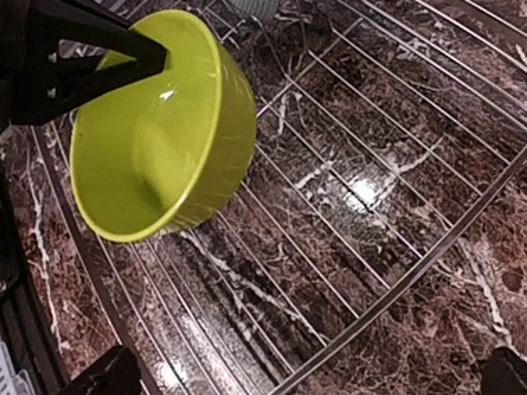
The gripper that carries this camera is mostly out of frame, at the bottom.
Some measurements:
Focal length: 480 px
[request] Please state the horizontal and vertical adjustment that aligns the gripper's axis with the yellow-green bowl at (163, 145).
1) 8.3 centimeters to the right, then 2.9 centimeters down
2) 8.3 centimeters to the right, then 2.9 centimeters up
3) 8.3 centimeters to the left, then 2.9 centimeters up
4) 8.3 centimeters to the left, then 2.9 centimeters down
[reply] 4) 8.3 centimeters to the left, then 2.9 centimeters down
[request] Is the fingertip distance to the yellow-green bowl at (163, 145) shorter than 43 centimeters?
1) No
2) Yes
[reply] 2) Yes
